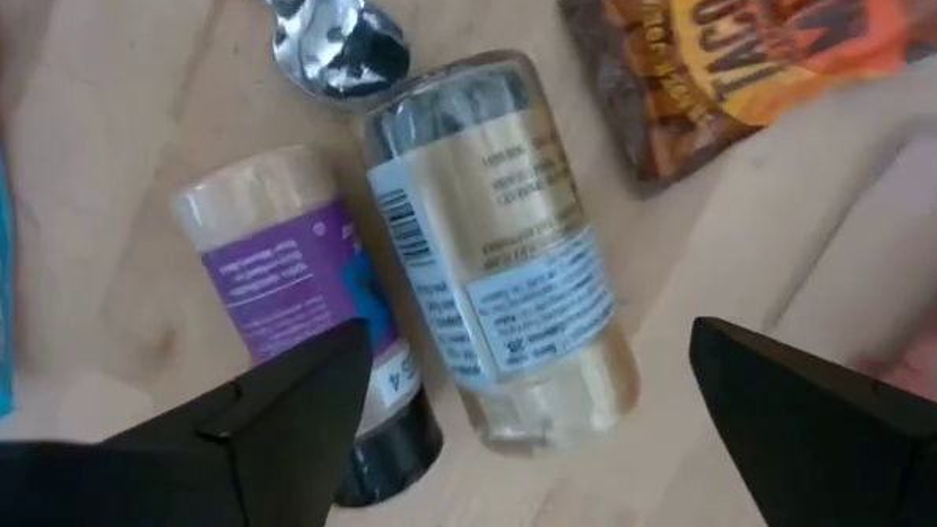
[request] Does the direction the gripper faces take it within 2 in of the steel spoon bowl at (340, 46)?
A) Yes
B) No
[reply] B
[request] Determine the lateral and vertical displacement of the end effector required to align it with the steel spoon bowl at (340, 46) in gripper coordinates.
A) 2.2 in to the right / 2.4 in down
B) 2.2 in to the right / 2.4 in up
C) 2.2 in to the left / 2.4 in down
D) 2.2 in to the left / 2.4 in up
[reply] D
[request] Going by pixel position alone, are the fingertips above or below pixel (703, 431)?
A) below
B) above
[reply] B
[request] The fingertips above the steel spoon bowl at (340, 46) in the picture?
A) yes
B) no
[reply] B
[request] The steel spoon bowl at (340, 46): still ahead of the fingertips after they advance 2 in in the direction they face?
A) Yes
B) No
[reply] A
